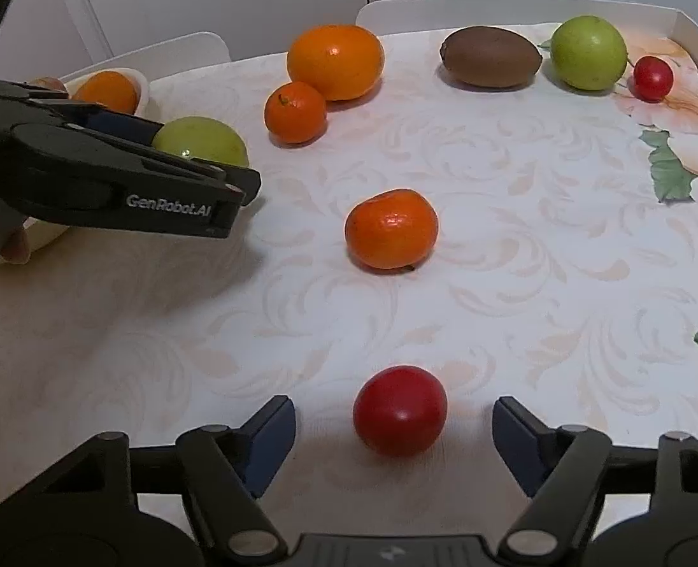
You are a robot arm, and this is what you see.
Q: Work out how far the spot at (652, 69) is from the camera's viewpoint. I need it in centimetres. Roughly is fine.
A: 25cm
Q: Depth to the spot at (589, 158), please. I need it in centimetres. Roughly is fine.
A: 24cm
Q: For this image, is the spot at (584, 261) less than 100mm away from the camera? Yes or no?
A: no
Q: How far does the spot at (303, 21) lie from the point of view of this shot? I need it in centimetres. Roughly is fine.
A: 113cm
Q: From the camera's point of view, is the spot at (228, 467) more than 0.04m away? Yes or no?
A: yes
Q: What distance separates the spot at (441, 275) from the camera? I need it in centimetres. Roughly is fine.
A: 21cm
